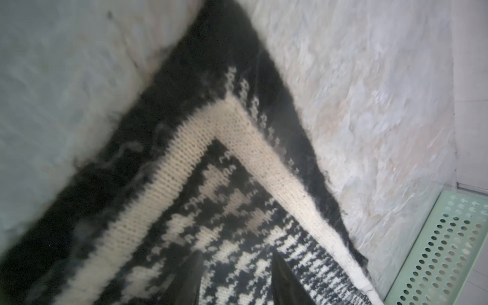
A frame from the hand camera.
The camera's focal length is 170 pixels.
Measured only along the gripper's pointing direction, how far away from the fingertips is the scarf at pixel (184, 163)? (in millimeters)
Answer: 16
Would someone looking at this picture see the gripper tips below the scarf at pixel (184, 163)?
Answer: yes
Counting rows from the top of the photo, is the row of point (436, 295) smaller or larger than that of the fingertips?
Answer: larger
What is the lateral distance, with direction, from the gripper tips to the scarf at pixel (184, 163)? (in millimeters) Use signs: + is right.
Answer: -28
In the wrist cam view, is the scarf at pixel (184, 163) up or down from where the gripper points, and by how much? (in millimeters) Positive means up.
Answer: +45
